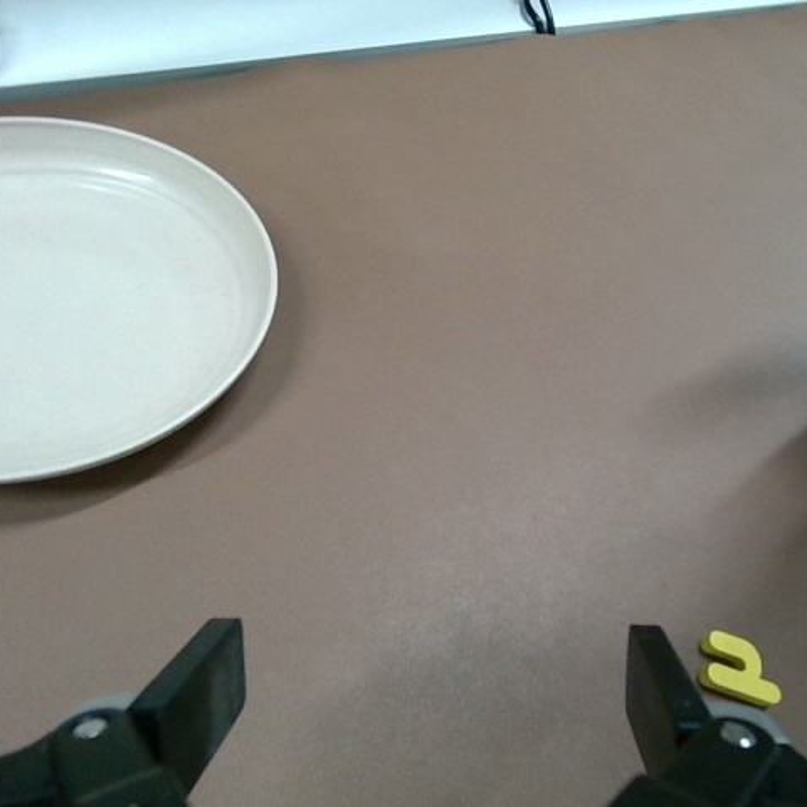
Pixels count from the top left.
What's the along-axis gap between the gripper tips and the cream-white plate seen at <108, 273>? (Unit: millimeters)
151 mm.

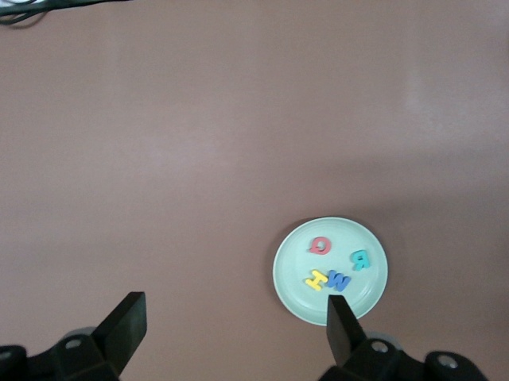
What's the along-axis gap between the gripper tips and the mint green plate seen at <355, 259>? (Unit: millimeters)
381 mm.

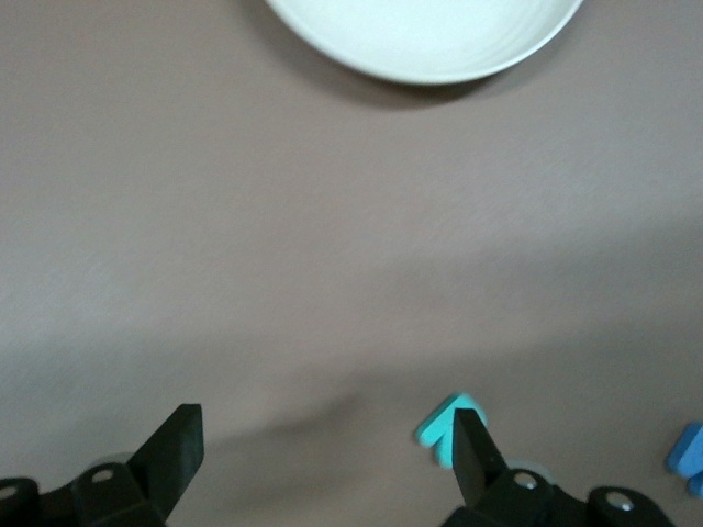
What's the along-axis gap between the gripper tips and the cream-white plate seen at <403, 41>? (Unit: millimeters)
92 mm.

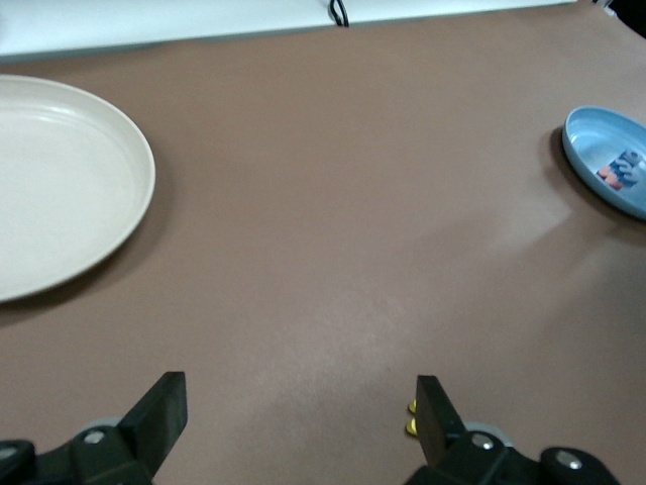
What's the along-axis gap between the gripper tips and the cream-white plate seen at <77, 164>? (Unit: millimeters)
152 mm.

